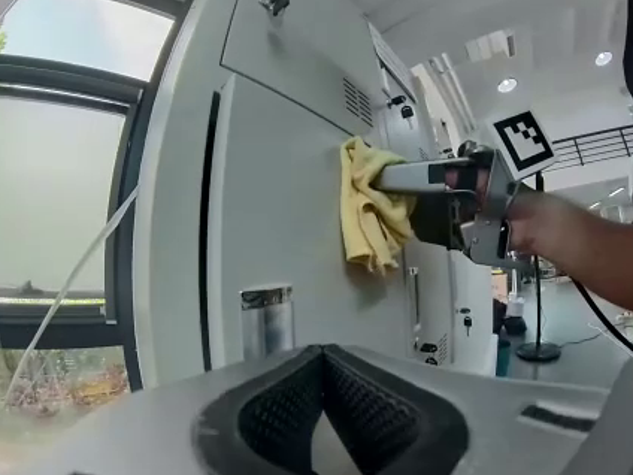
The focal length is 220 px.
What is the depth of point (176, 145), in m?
0.130
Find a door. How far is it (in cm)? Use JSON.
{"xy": [278, 215], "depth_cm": 16.3}
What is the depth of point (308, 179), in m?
0.196
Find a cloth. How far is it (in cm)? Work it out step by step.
Pixel: (368, 206)
Endpoints: (376, 147), (376, 271)
Apparent size = 271 - 147 = 124 px
Actual size ≈ 13.5 cm
Depth = focal length × actual size / apparent size = 220 × 13.5 / 124 = 24.0 cm
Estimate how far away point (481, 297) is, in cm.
81.6
